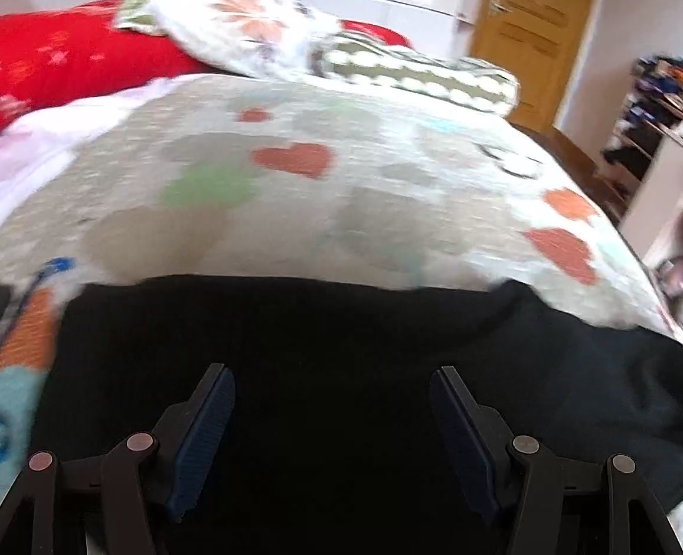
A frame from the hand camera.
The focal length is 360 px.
The point at <381, 269> is less than 0.34 m from camera, true?
Answer: yes
Under 0.16 m from the camera, the point at <231, 159>?
Answer: no
Estimate, in the real 3D scene, the distance from the point at <381, 269> to the point at <231, 159>. Report lengths in metres.
Answer: 0.21 m
Find the distance between the point at <373, 32> and the camera. Report lengths in metres.
Answer: 1.02 m
nearer the camera? the point at <547, 94> or the point at <541, 477>
Answer: the point at <541, 477>
Report the depth value at the point at <387, 82>. Report lengths in metres.
Answer: 0.64 m
If I'm looking through this camera, how far away is the point at <532, 188>? Report lengths in metres.
Answer: 0.42 m
